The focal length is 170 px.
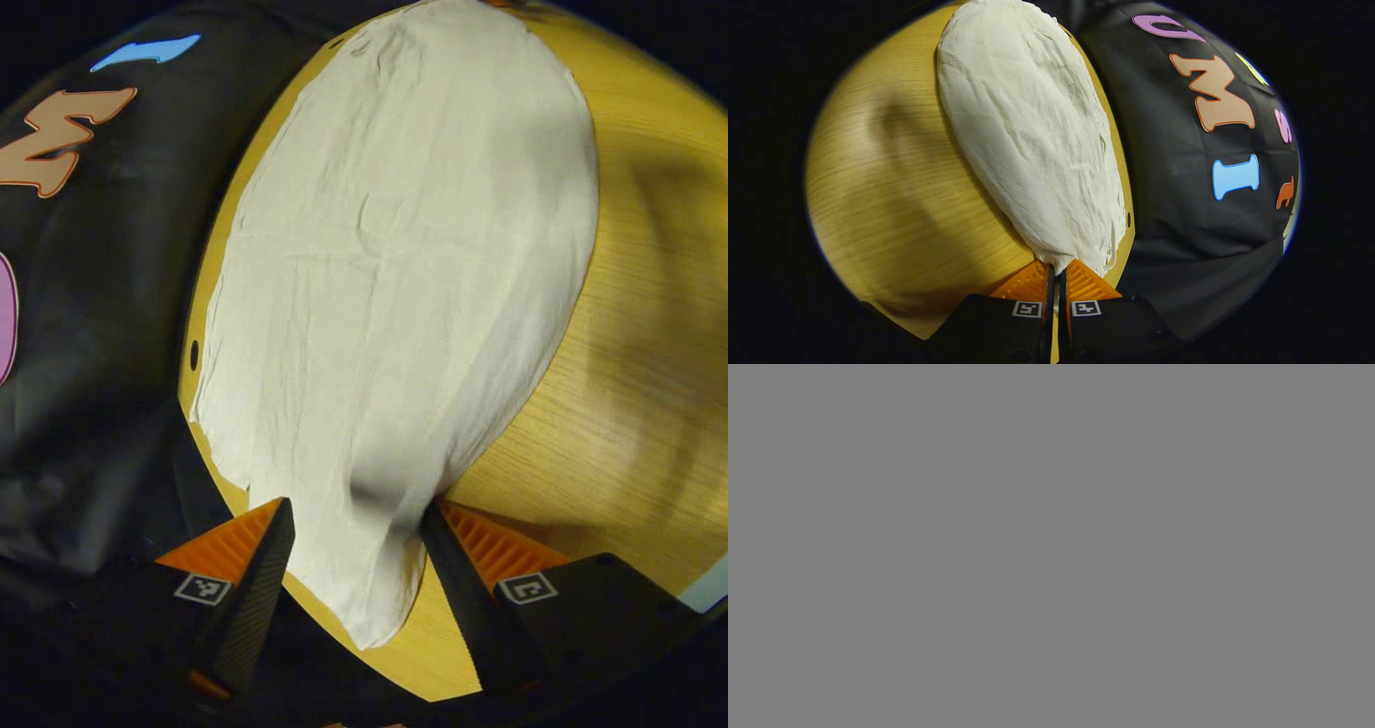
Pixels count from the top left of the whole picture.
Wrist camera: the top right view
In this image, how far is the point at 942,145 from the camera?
0.073 meters

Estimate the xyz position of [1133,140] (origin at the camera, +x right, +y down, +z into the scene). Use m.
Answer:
(0.311, -0.177, 0.556)

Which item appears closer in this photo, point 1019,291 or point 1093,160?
point 1019,291

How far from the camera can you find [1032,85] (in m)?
0.117

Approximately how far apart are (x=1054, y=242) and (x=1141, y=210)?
624 mm

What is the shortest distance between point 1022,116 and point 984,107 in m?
0.031

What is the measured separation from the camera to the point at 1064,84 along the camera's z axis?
0.153 meters

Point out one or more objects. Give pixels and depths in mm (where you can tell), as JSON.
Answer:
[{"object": "trousers", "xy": [1033, 140], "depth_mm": 111}, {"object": "table", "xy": [893, 192]}]

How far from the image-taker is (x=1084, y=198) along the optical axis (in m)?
0.153

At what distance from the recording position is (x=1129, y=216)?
51.9 centimetres

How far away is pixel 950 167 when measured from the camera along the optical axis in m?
0.077

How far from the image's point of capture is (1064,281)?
9.0 centimetres

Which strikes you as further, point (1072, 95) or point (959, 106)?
point (1072, 95)

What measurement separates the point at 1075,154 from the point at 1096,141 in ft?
0.143

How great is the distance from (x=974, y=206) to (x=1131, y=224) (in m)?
0.596

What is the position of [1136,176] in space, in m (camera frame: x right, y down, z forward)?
(0.331, -0.024, 0.591)

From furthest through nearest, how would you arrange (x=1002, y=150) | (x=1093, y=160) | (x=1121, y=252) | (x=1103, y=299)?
(x=1121, y=252) > (x=1093, y=160) > (x=1002, y=150) > (x=1103, y=299)

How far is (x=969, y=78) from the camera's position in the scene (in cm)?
7.2
